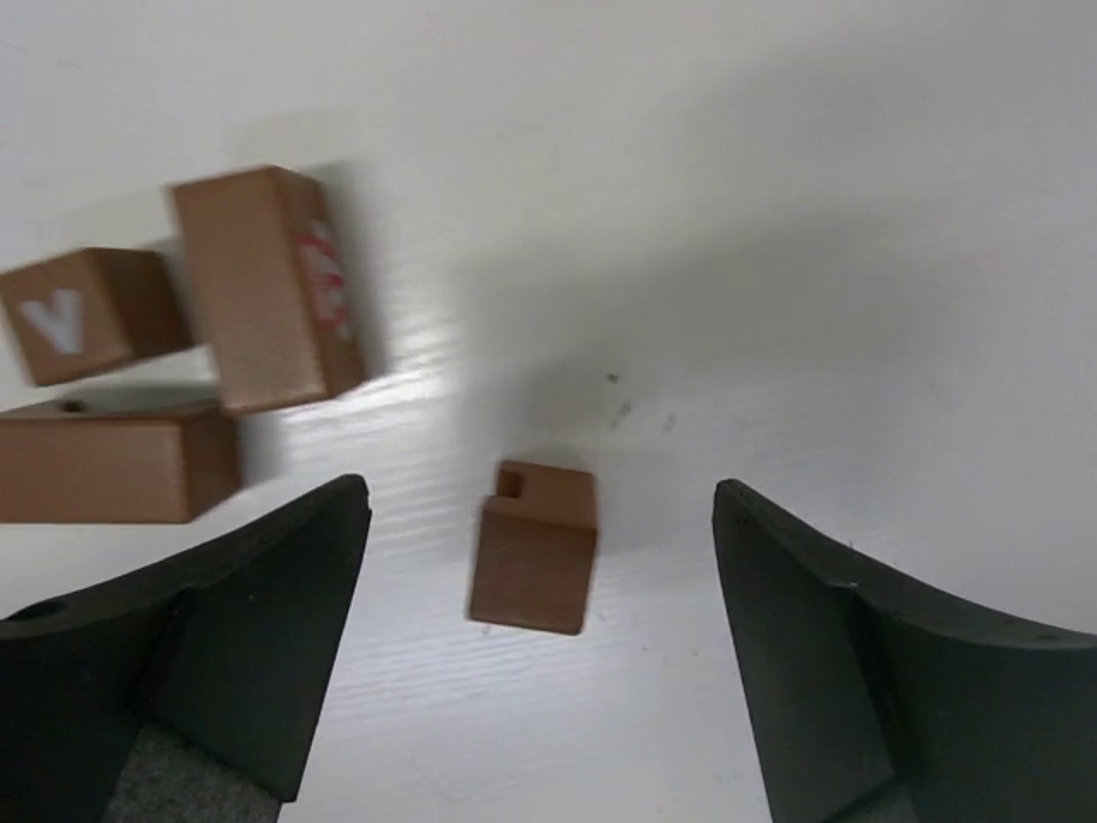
is the reddish-brown wood block at column 539, row 522 over 1 cm wide
A: Yes B: No
Answer:
A
The notched block at column 149, row 455 is how far from the camera?
A: 5.5 cm B: 17.8 cm C: 32.0 cm D: 9.9 cm
Answer:
B
Depth of the reddish-brown wood block at column 539, row 522 from the viewer?
A: 29.6 cm B: 53.6 cm C: 16.3 cm
Answer:
C
